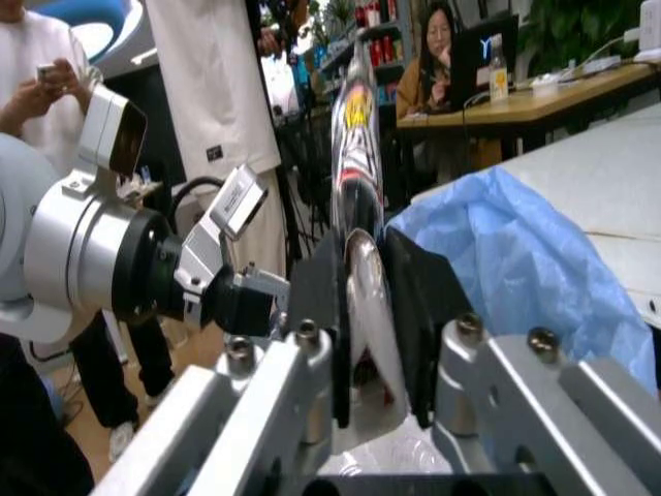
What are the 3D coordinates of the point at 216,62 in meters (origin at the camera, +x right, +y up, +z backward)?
(-0.323, 0.418, -0.973)

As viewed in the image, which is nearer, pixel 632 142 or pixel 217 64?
pixel 632 142

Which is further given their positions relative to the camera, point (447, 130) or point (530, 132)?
point (447, 130)

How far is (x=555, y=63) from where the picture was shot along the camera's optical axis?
219.1 centimetres

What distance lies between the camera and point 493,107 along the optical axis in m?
1.327

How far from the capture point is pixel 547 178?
437 millimetres

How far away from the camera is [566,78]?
136.2 centimetres

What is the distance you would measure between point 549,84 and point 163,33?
1348 millimetres

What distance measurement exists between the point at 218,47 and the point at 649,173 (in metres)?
0.979

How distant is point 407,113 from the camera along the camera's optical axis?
79.09 inches

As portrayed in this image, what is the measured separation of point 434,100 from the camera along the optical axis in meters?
1.875

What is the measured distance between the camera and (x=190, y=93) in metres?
0.995

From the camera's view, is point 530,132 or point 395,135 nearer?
point 530,132

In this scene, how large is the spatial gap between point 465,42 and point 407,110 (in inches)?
22.66

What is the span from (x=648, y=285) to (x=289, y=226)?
1064mm

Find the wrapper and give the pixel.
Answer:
(356,196)

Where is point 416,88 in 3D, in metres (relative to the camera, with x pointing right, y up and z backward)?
(0.542, 0.744, -2.008)

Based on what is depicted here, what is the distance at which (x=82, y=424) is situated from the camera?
70.20 inches
